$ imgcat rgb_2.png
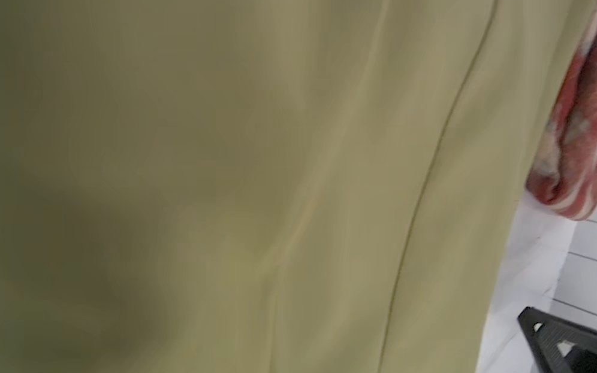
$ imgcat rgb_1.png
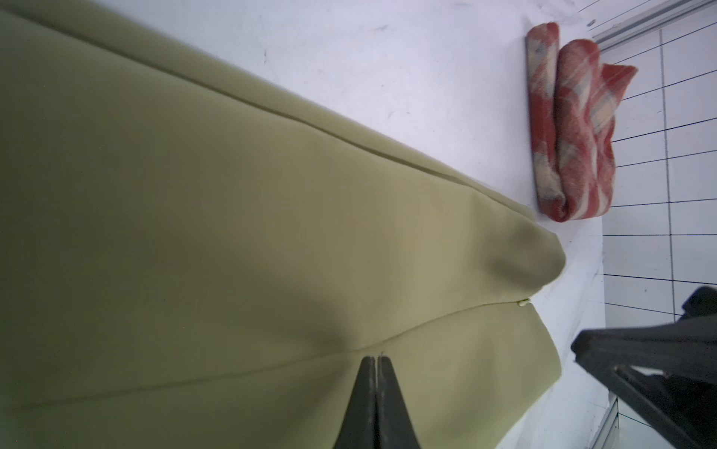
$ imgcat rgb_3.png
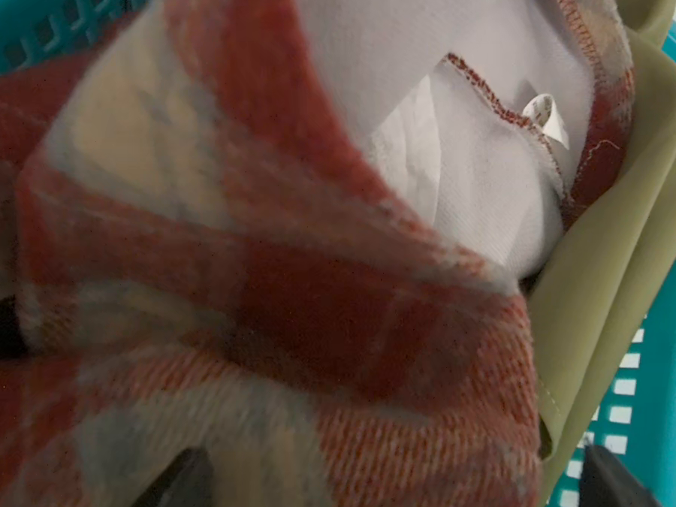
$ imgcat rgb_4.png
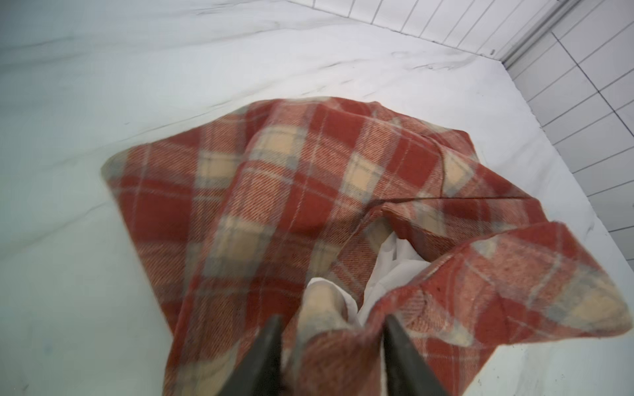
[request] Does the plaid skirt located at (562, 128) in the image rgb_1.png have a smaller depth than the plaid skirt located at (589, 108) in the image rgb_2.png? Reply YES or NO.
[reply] YES
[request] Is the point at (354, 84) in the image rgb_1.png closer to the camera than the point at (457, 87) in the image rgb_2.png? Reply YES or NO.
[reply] YES
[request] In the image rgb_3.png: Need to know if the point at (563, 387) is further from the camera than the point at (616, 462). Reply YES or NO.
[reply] YES
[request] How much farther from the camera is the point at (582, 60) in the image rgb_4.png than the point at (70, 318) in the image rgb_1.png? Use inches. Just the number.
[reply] 17.1
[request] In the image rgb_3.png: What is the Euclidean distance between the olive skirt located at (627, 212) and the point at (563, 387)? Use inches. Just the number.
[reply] 2.4
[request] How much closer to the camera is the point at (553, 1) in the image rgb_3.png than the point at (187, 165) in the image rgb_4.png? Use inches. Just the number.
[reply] 1.5
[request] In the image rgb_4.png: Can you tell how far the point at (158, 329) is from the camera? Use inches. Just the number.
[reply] 6.4
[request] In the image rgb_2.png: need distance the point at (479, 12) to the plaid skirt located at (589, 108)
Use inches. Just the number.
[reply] 10.8
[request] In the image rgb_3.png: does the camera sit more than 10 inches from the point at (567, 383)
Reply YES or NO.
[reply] NO
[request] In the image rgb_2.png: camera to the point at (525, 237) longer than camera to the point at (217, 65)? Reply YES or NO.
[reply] YES
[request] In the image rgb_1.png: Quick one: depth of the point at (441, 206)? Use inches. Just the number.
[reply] 6.0
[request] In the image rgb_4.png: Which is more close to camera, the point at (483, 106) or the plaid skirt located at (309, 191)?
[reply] plaid skirt located at (309, 191)
